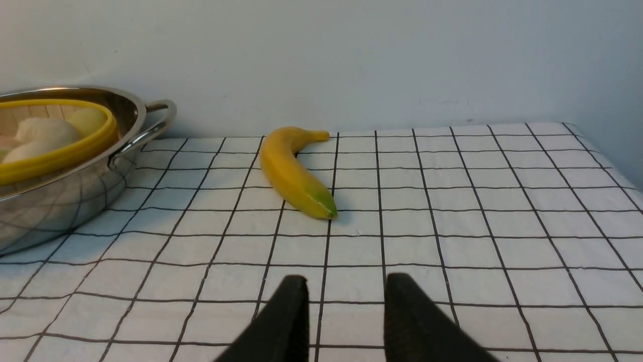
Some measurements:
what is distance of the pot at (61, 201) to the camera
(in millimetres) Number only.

400

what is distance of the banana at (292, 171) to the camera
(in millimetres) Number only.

444

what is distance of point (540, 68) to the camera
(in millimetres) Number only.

547

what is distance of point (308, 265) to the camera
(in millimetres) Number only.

380

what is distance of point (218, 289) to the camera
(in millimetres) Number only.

363

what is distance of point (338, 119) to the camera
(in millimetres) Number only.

587

